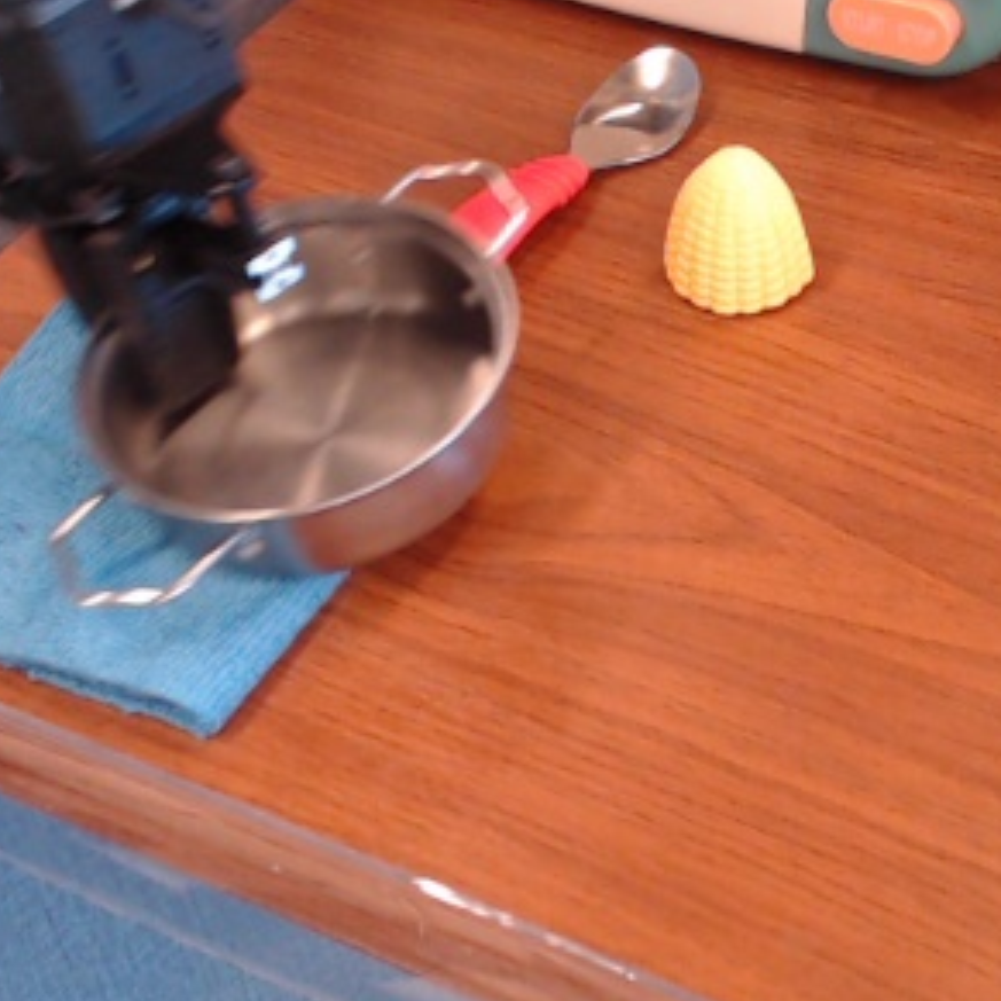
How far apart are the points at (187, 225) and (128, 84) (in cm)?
3.3
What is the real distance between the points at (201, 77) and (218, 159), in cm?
3.4
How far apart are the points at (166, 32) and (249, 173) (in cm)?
4.5
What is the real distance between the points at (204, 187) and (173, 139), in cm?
2.7
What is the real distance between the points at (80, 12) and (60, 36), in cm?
0.7
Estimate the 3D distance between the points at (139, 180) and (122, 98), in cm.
2.1
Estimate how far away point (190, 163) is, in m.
0.451
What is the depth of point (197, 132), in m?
0.464
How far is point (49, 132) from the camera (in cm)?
45.7
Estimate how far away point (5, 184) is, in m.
0.501
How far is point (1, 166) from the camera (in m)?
0.502
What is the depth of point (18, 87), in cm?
45.4
